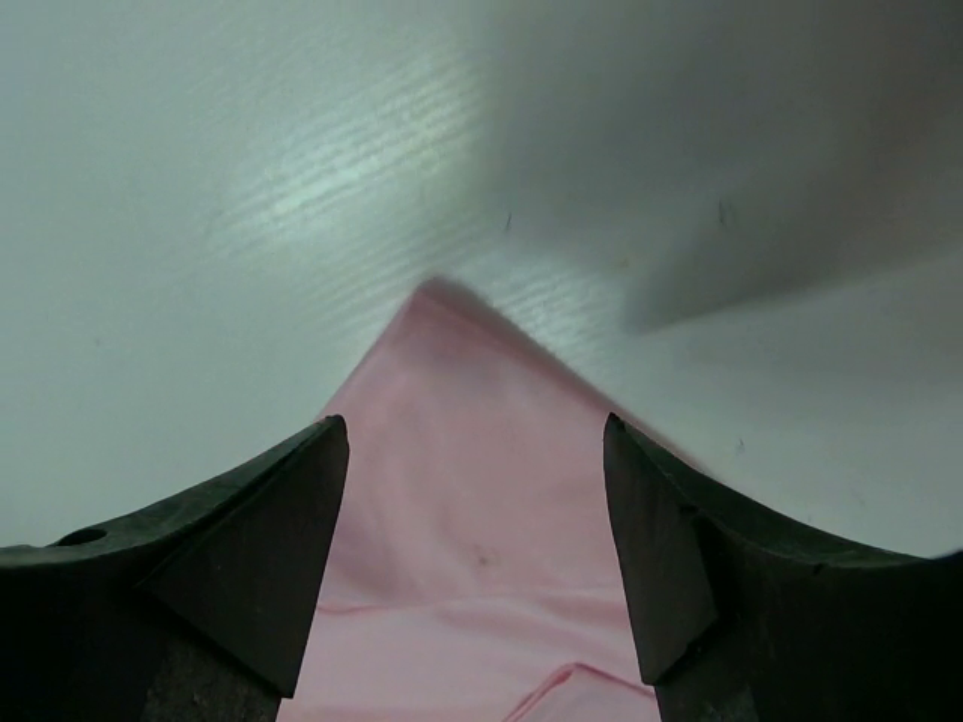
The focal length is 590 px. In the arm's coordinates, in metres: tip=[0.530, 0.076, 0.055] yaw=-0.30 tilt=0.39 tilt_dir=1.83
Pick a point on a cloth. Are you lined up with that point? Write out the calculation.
Cloth: pixel (473, 600)
Where the gripper would land: (501, 361)
Gap right in the image ≈ -0.012 m
Gap up in the image ≈ -0.119 m
Image right, in the arm's axes = (cos(yaw), sin(yaw)) = (cos(-0.30), sin(-0.30)) = (0.955, -0.296)
Image up, in the arm's axes = (-sin(yaw), cos(yaw)) = (0.296, 0.955)
Move = gap right · image right + gap up · image up = -0.012 · (0.955, -0.296) + (-0.119) · (0.296, 0.955) = (-0.047, -0.110) m
Goal = tip + move = (0.530, 0.076) + (-0.047, -0.110) = (0.483, -0.034) m
Length of the move = √((-0.047)² + (-0.110)²) = 0.120 m
Lined up (within 0.02 m)? 0.120 ≥ 0.02, so no
